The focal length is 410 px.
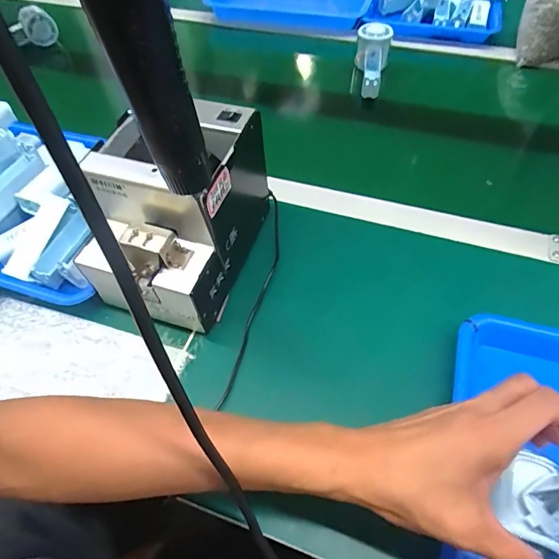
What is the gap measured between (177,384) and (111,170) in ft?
0.749

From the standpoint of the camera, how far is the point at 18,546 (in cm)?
49.5

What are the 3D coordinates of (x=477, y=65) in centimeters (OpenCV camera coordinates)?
(36.8, -39.9, 77.3)

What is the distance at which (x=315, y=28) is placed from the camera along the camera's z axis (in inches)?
34.23

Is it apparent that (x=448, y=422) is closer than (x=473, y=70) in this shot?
Yes

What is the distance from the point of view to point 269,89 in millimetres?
1126

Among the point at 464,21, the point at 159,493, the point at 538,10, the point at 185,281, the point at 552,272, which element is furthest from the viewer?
the point at 464,21

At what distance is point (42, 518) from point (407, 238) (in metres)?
0.599

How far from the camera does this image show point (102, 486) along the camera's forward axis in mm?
280

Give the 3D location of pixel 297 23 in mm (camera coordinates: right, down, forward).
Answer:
(37, -524, 848)

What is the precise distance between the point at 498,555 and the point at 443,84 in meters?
0.790

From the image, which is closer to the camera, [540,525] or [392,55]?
[540,525]

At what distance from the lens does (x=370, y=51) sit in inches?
26.05

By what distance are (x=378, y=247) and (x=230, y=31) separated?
0.629 metres

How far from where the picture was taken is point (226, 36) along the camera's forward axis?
2.837ft

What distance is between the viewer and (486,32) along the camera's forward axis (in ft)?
2.365

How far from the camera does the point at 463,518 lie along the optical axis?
24.5cm

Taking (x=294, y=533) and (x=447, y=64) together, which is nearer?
(x=294, y=533)

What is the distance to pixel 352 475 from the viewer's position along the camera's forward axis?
255mm

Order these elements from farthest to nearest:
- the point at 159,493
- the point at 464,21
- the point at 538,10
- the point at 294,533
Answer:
the point at 464,21
the point at 538,10
the point at 294,533
the point at 159,493

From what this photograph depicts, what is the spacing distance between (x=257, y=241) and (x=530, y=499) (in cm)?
33.8

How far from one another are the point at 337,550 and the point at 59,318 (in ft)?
1.127

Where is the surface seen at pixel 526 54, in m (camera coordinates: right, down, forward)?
(0.412, -0.377, 0.694)
